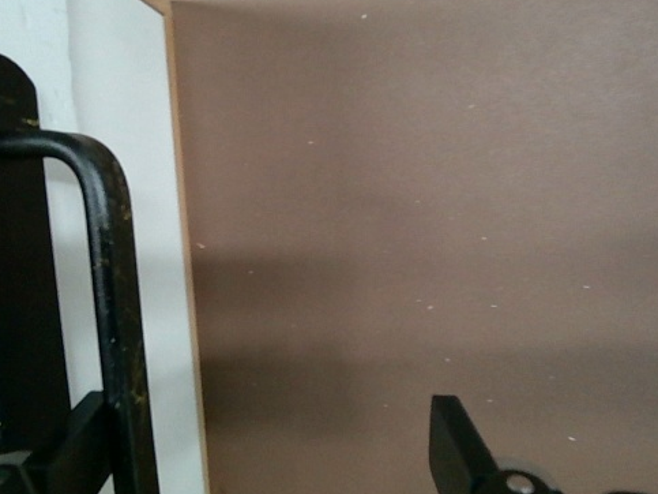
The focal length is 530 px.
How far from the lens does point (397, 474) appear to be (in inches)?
11.67

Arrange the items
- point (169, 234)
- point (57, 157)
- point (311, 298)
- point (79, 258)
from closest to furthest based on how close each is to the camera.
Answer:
point (57, 157) → point (79, 258) → point (169, 234) → point (311, 298)

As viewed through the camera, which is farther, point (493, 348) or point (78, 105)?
point (493, 348)

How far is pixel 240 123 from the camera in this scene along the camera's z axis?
0.928 ft

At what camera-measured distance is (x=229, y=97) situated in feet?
0.925

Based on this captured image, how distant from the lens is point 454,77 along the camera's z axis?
10.36 inches

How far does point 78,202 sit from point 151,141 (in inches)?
3.42

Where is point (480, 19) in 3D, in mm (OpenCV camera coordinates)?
(74, -112, 258)

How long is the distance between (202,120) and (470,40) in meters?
0.146

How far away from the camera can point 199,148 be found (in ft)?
0.946

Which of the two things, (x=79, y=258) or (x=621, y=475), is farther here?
(x=621, y=475)

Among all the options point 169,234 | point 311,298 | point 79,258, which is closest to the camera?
point 79,258

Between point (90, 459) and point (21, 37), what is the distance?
0.119 m

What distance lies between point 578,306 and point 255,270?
0.168 metres

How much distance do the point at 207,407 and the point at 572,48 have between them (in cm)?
27.3

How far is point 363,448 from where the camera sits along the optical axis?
0.297 m

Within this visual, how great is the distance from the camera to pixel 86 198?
0.124 m

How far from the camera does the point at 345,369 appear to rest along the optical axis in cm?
29.3

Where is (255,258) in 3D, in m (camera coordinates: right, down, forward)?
(-0.041, 0.006, 0.292)

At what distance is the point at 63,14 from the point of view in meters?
0.166

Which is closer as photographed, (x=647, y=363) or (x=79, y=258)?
(x=79, y=258)

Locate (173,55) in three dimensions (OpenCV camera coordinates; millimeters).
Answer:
(-85, -104, 280)

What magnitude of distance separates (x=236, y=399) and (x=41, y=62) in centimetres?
21.1
